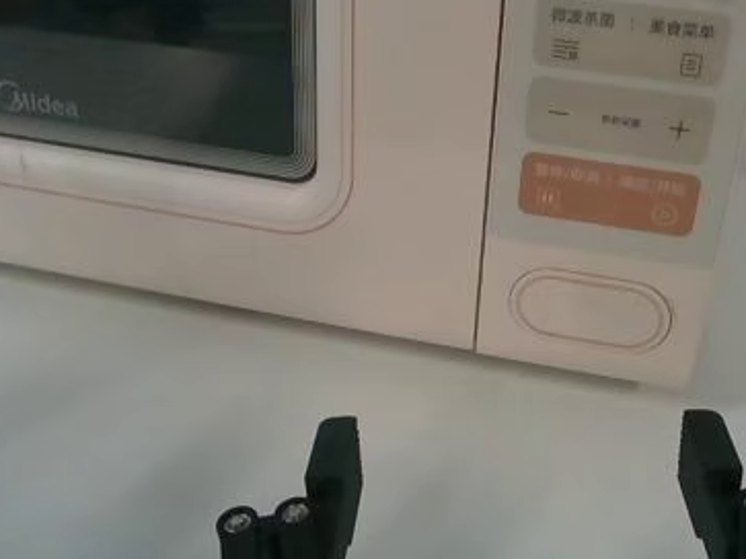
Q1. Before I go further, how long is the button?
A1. About 5.8 cm.

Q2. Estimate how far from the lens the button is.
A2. 29.1 cm from the camera.

